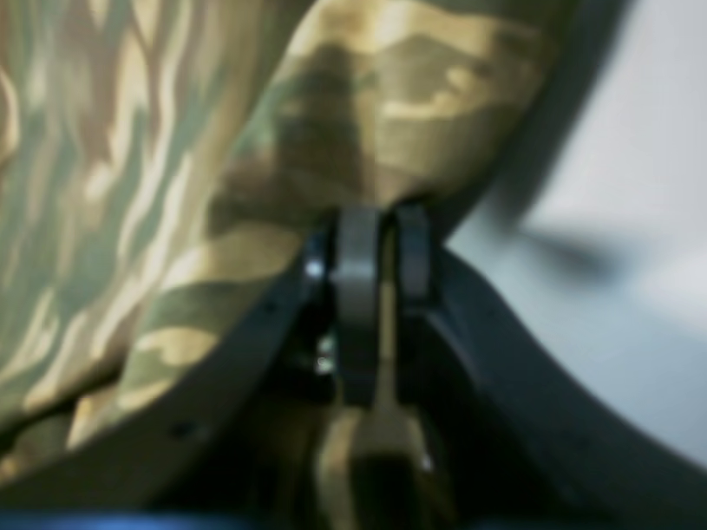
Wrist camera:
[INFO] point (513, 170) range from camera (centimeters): 11.8
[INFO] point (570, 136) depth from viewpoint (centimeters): 11.1
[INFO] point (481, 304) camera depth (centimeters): 8.2
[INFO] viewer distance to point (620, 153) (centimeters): 10.5
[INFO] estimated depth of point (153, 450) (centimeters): 5.5
